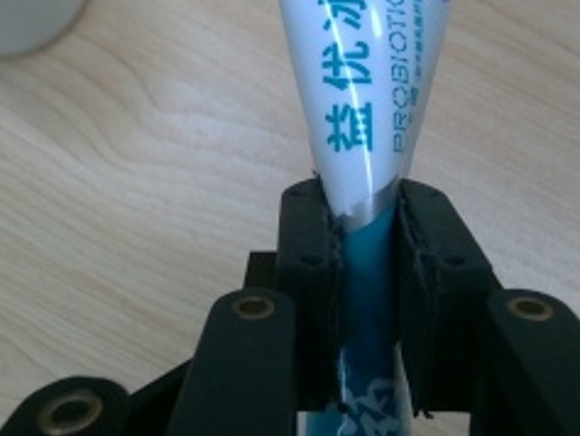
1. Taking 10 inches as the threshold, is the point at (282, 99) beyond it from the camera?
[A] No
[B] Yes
[A] No
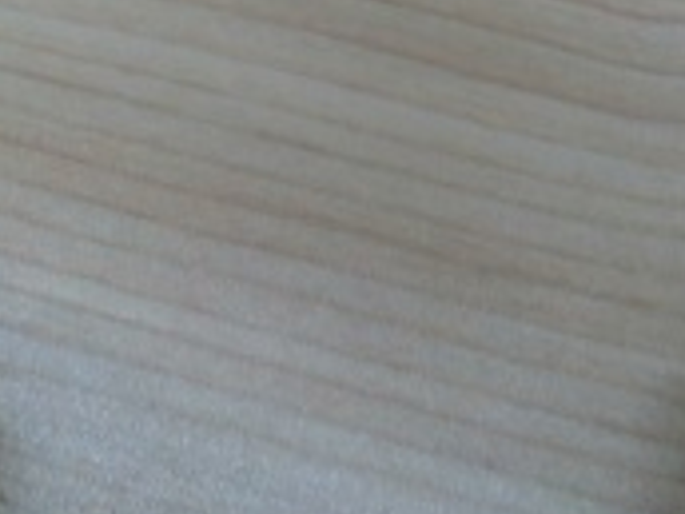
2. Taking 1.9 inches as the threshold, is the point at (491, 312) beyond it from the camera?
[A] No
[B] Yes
[B] Yes
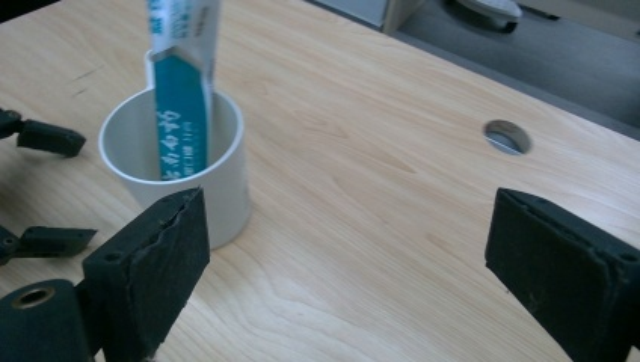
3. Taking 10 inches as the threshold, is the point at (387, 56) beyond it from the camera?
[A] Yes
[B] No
[A] Yes
